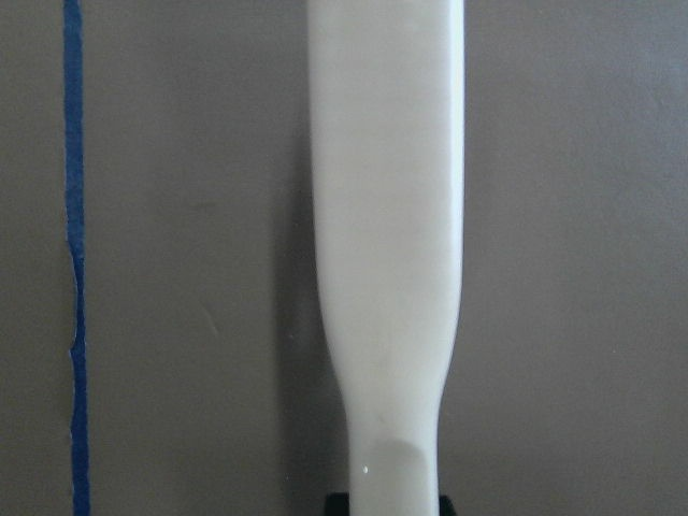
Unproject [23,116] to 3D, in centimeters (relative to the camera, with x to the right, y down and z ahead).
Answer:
(-17.4, -7.6, 26.8)

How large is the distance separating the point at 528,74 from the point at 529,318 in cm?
14.4

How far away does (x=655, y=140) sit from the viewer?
294 mm

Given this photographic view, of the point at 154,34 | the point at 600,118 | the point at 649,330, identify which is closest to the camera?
the point at 154,34

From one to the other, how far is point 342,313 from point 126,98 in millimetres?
199

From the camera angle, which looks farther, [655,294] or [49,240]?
[655,294]

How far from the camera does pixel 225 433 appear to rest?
0.993 ft

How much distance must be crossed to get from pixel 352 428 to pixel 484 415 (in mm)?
187

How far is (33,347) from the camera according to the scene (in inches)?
11.32

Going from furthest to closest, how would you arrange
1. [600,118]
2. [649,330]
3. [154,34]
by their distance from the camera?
1. [649,330]
2. [600,118]
3. [154,34]

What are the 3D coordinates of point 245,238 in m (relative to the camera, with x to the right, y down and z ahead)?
(-0.057, -0.011, 0.286)

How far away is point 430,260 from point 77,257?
0.737 feet

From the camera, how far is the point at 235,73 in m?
0.273

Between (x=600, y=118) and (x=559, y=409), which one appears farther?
(x=559, y=409)

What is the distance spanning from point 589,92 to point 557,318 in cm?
13.5

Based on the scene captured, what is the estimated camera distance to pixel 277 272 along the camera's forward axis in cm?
29.1

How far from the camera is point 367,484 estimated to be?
150 mm

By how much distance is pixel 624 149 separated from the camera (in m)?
0.294

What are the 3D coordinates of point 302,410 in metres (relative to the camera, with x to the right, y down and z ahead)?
(-0.026, 0.094, 0.304)

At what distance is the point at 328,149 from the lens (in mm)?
145

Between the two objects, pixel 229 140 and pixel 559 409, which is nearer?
pixel 229 140

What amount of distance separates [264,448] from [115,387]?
9.6 centimetres

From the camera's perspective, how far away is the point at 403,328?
0.143 meters
